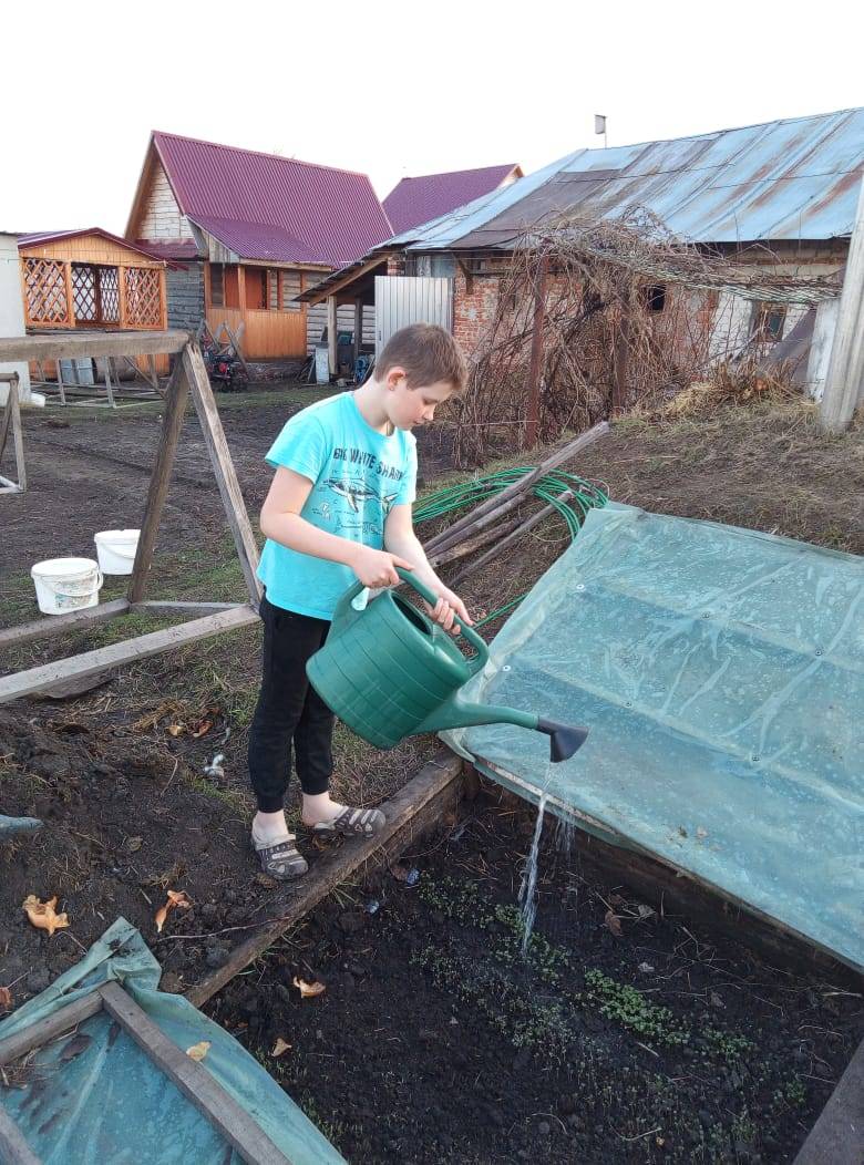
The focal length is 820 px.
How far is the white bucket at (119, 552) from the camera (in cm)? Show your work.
Opposite edges: (116, 530), (116, 576)
Actual size ≈ 26.6 cm
Size in the image = 576 − 530 = 46 px
Depth = focal length × actual size / size in the image = 820 × 26.6 / 46 = 474.2 cm
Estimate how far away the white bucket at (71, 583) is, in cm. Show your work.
Opposite edges: (31, 580), (103, 580)
Actual size ≈ 35.4 cm
Size in the image = 103 − 31 = 72 px
Depth = focal length × actual size / size in the image = 820 × 35.4 / 72 = 403.2 cm
